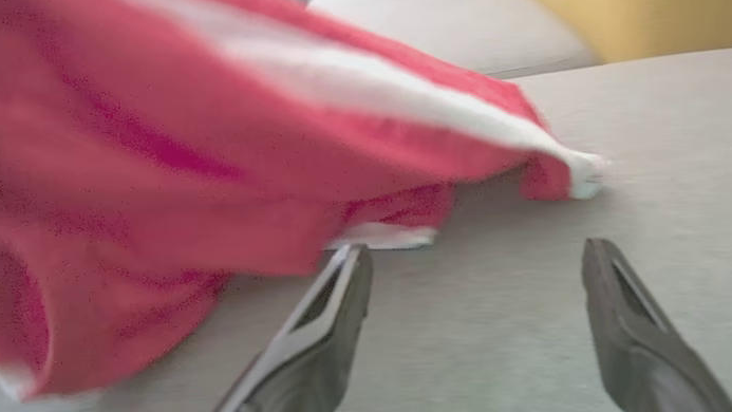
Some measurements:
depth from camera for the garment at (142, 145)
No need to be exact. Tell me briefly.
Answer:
Estimated at 226 mm.
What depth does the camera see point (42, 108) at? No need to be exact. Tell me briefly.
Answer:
Around 214 mm.
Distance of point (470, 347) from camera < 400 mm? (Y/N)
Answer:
Y.
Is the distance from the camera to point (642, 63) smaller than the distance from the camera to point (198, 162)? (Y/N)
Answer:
N.
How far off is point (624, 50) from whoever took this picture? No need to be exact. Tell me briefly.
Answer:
Roughly 647 mm.
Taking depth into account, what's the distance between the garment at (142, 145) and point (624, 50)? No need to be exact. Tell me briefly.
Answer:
About 628 mm apart.
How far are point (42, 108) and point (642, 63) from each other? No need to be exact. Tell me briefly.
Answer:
Approximately 459 mm.
